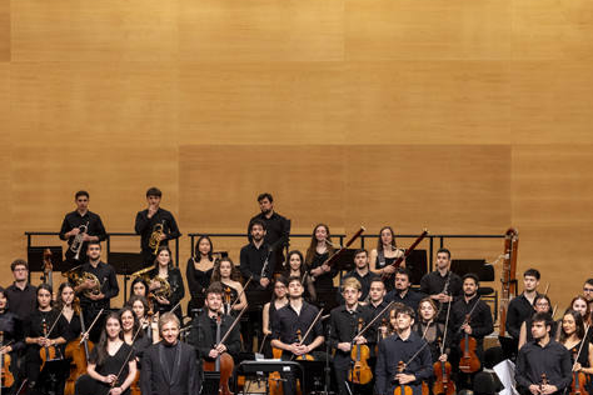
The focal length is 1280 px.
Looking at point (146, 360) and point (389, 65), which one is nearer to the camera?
point (146, 360)

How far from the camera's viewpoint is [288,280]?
11018mm

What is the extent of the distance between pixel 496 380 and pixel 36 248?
526 cm

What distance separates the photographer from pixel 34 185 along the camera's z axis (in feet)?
49.3

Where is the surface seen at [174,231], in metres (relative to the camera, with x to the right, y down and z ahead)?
(-1.22, 0.35, 12.79)

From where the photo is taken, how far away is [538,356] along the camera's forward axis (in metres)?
9.04

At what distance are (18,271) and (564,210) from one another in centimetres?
731

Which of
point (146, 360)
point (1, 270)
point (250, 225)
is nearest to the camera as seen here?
point (146, 360)

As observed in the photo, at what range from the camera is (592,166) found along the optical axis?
15.4 meters

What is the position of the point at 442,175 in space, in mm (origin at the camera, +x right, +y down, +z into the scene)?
(1743, -262, 15342)

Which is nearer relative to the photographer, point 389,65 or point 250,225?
point 250,225

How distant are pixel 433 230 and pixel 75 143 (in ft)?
14.4

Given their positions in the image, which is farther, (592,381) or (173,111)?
(173,111)

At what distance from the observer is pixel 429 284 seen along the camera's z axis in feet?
39.4

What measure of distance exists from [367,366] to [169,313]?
5.79 ft

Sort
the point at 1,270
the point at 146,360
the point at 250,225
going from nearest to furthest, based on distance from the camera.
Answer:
1. the point at 146,360
2. the point at 250,225
3. the point at 1,270

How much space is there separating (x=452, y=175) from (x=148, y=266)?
4461 millimetres

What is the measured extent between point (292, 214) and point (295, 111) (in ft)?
4.02

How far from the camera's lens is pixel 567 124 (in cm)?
1537

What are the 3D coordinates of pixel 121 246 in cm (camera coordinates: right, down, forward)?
(-208, 59, 1518)

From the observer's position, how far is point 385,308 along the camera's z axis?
1025 cm

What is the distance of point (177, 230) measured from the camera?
12757mm

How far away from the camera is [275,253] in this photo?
1233 cm
